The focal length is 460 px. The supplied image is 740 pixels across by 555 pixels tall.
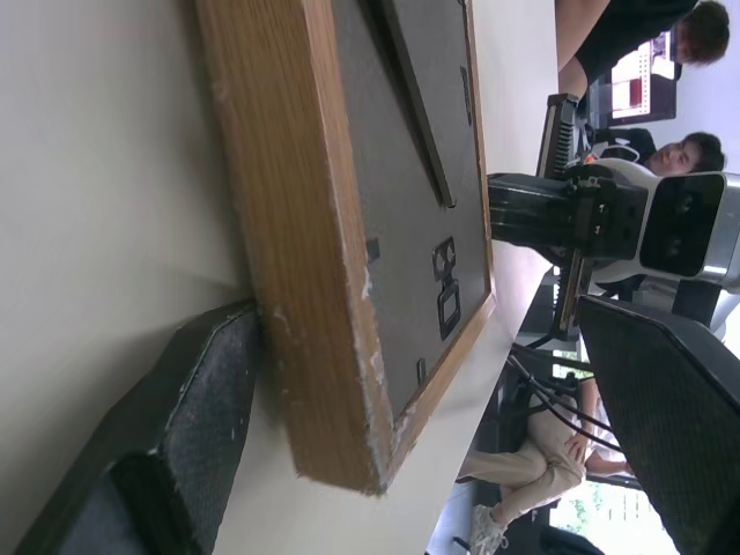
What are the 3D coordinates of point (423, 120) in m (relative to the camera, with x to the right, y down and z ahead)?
(0.014, -0.043, 0.123)

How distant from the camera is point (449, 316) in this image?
5.88 inches

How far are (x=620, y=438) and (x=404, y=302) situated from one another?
53 millimetres

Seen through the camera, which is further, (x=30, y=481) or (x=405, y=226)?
(x=405, y=226)

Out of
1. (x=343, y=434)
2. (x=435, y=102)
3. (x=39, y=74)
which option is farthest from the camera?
(x=435, y=102)

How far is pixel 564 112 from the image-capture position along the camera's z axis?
253 mm

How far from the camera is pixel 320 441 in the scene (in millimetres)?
93

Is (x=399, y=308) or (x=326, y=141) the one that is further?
(x=399, y=308)

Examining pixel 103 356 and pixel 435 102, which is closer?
pixel 103 356

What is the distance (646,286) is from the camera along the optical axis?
0.227 meters

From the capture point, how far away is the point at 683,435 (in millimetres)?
67

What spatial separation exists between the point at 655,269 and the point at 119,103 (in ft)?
0.706

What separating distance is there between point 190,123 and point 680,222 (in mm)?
198

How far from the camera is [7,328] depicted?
6.3 centimetres

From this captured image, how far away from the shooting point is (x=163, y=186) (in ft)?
0.262

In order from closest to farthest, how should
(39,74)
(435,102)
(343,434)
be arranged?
(39,74) → (343,434) → (435,102)

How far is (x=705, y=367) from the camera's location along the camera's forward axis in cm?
6.5

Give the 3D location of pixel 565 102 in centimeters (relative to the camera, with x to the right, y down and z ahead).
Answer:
(11.0, -10.0, 25.4)

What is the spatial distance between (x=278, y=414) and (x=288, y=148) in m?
0.058

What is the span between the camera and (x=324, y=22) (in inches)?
3.05

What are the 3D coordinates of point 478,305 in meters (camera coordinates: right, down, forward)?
(0.045, 0.011, 0.191)

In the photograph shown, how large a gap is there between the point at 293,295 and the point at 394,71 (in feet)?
0.197

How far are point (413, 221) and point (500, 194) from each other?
0.129 metres
